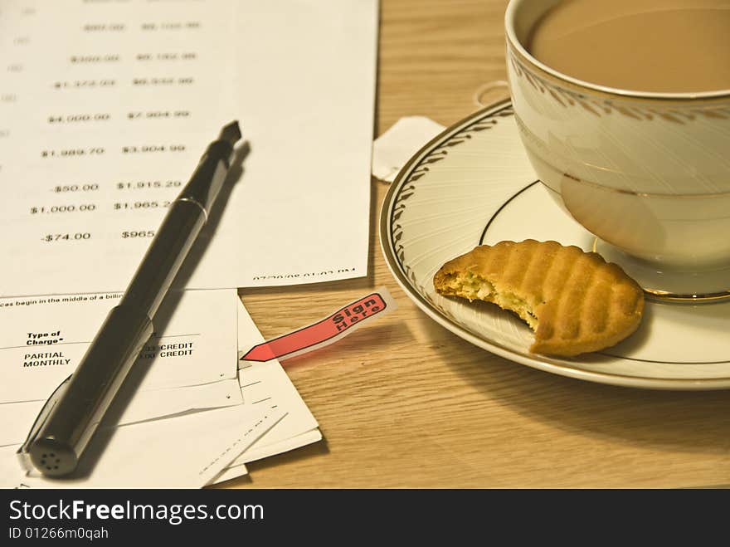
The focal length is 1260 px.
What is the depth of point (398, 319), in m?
0.402
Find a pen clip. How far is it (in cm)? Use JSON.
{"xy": [40, 424], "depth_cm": 36.3}
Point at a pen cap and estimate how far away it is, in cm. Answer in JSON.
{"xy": [90, 392], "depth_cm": 35.7}
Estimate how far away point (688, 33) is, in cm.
37.4
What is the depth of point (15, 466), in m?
0.356
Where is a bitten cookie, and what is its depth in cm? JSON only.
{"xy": [550, 292], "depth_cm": 36.5}
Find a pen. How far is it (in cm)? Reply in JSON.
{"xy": [125, 323], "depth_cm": 37.9}
